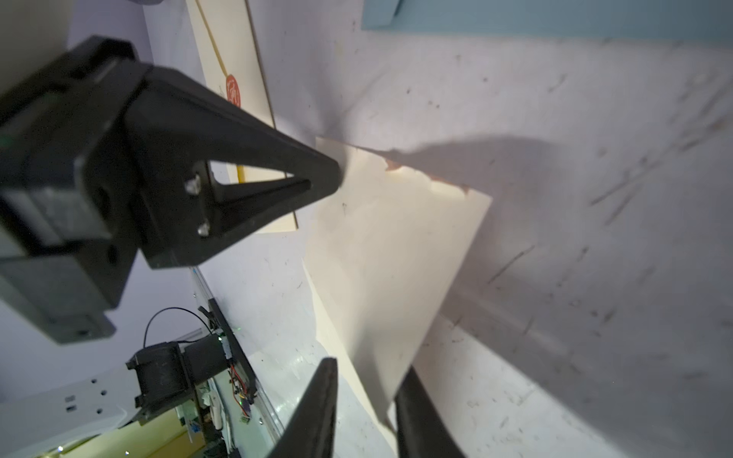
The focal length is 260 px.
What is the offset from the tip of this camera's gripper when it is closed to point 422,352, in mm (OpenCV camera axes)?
(28, 7, 27)

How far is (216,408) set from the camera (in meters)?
0.748

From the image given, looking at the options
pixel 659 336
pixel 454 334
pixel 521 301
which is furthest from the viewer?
pixel 454 334

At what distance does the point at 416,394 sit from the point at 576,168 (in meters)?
0.071

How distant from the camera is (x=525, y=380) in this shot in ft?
0.292

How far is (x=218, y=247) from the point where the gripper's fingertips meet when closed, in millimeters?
80

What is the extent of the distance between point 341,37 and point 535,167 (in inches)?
3.72

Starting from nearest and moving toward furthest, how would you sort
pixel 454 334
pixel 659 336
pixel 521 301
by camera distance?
pixel 659 336 < pixel 521 301 < pixel 454 334

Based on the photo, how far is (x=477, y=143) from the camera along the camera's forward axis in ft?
0.268

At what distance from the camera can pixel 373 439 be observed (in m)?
0.174

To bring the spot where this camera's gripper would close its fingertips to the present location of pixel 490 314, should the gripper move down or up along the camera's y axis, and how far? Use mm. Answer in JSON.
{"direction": "up", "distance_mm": 20}

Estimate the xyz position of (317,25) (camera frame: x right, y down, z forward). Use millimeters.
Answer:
(-21, -89, 123)

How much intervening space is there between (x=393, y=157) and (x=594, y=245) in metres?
0.070

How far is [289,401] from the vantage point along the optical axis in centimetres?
28.6

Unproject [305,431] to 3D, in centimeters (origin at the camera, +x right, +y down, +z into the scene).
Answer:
(-1.4, 4.7, 6.2)

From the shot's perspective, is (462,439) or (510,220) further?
(462,439)

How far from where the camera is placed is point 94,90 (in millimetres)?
78

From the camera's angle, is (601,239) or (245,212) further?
(245,212)

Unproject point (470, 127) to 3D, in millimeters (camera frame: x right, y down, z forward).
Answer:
(35, -29, 82)

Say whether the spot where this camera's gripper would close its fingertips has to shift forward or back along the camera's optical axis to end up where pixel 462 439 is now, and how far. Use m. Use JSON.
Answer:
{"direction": "forward", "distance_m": 0.021}

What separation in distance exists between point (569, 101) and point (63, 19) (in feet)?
0.493

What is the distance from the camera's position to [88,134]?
64 millimetres

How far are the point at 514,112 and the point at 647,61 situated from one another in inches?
1.00

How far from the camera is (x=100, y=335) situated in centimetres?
8.7

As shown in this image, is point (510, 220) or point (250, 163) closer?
point (510, 220)

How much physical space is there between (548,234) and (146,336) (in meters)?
0.861

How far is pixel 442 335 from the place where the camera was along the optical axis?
0.111m
